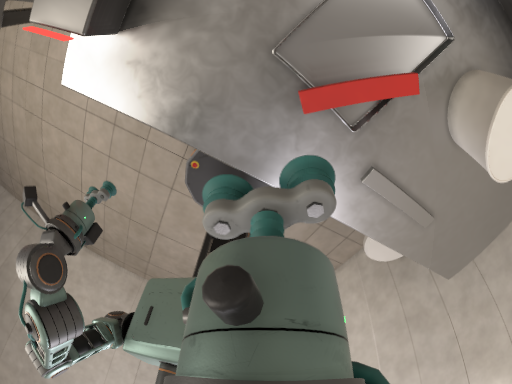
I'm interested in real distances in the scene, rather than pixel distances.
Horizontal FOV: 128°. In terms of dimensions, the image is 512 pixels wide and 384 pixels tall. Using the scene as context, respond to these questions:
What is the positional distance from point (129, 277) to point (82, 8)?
294.8cm

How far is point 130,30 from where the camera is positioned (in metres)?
0.39

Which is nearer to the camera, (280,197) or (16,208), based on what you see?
(280,197)

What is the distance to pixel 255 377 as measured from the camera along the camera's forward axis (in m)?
0.04

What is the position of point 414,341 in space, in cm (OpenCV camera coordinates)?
(103.0, 97.2, 101.0)

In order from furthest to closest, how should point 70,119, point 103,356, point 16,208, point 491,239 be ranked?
point 16,208 > point 103,356 > point 70,119 > point 491,239

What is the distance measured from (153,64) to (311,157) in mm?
507

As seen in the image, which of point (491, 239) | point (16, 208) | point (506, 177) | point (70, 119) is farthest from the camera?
point (16, 208)

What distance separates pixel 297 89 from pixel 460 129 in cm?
43.5

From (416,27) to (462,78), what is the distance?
190 mm

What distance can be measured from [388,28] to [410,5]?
93 mm

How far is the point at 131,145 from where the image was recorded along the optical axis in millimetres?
1511

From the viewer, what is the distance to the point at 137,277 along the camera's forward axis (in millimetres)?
2542

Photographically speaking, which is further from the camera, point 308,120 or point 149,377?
point 149,377

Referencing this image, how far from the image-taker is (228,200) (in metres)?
0.12

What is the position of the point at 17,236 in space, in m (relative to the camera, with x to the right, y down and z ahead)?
(-3.126, 0.583, 1.786)

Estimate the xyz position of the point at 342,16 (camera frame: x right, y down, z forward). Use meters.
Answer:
(0.181, -0.366, 0.356)

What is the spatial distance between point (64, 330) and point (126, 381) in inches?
98.61

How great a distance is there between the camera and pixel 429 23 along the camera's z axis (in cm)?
31.8

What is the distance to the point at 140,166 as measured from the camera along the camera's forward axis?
1.61 m

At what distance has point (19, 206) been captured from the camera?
202.7 cm

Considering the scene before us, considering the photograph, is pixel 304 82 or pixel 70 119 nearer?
pixel 304 82

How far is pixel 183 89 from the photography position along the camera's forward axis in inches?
18.86
